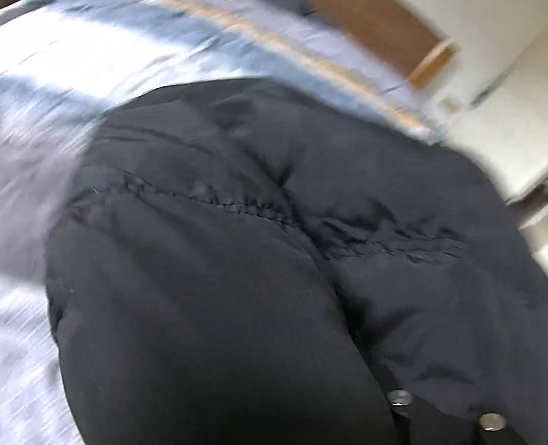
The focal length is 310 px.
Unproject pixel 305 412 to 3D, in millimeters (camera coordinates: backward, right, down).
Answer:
(-81, 8, 59)

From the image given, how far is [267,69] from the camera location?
2.372ft

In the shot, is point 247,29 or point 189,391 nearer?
point 189,391

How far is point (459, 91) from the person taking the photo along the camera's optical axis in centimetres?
175.1

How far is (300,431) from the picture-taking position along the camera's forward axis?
0.256 feet

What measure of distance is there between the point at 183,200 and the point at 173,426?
3.42 inches

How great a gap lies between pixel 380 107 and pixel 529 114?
49.71 inches

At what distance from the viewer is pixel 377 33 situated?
1.443m

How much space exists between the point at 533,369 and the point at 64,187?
380 millimetres

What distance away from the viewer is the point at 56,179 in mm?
239

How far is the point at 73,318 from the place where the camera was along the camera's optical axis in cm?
8.7

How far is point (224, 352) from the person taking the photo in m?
0.091

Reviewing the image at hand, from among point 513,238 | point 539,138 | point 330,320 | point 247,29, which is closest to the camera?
point 330,320

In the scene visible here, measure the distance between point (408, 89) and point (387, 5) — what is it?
1.763ft

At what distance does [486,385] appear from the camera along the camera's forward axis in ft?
0.321

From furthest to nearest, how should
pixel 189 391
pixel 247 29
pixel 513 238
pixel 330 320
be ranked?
pixel 247 29, pixel 513 238, pixel 330 320, pixel 189 391

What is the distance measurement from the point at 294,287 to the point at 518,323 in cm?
12.8

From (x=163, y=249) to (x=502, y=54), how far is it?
2443 millimetres

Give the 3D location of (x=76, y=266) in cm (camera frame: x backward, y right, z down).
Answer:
(-9.8, -7.6, 1.4)

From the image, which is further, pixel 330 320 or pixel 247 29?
pixel 247 29

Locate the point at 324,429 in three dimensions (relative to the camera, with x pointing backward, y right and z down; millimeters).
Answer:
(-77, 14, 63)

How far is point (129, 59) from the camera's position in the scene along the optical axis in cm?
44.8
